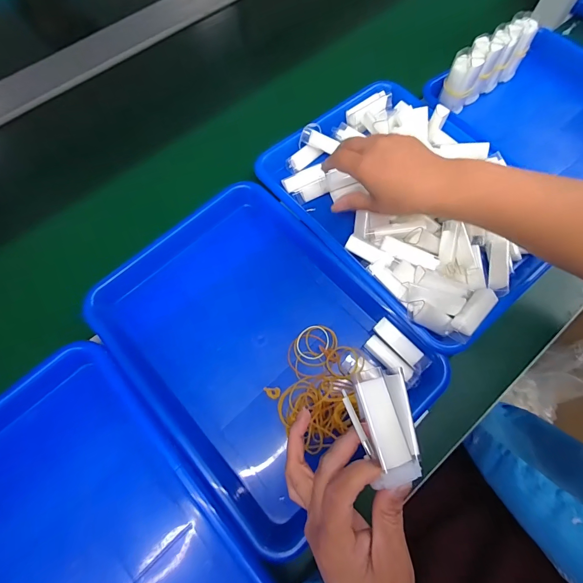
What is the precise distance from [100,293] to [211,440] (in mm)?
200

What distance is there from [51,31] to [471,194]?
1.73 meters

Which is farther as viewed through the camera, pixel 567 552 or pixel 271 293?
pixel 271 293

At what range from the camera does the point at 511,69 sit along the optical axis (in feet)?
1.53

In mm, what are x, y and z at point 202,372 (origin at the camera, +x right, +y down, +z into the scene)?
(-100, 91, 365)

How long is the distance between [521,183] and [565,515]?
0.777ft

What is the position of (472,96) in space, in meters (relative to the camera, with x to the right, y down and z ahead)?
(0.259, -0.279, 0.465)

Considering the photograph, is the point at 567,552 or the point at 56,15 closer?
the point at 567,552

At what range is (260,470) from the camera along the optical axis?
12.73 inches

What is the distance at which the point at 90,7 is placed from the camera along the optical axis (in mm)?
1247

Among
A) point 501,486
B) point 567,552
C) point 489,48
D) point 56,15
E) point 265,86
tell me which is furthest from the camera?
point 56,15

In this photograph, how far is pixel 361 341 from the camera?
35.8cm

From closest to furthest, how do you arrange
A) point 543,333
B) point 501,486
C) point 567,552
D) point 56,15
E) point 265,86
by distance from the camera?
point 567,552 < point 501,486 < point 543,333 < point 265,86 < point 56,15

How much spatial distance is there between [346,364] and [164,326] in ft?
0.69

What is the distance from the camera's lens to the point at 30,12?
1186 millimetres

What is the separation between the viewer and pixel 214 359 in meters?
0.38

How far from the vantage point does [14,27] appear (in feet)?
4.08

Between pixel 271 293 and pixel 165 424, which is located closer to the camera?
pixel 165 424

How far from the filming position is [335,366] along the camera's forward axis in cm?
34.5

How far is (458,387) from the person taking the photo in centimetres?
34.6

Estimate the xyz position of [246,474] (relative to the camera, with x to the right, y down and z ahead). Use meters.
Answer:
(-0.044, 0.177, 0.315)

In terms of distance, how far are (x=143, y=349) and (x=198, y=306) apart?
0.255 ft

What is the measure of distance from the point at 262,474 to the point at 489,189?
0.33m
